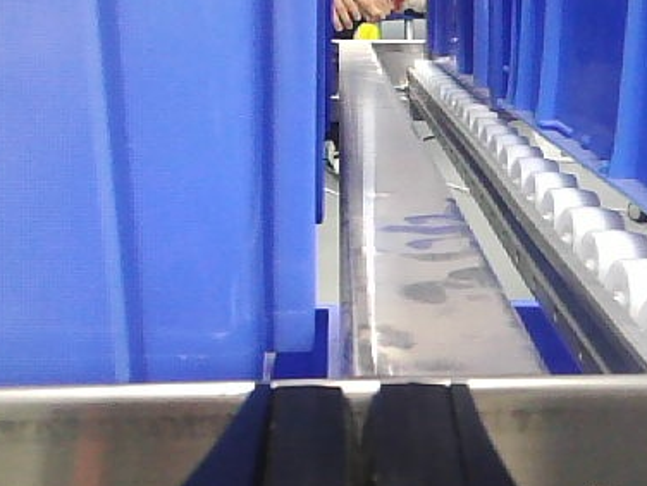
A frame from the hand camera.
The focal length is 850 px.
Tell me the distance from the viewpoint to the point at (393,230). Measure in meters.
Approx. 0.335 meters
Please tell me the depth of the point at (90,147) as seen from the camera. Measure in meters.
Approx. 0.190 meters
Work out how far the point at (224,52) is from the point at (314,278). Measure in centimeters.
Approx. 6.4 centimeters
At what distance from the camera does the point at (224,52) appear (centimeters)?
Approx. 18.8 centimeters
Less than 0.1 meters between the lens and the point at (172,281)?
No
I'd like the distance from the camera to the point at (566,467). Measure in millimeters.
Approx. 183 millimeters
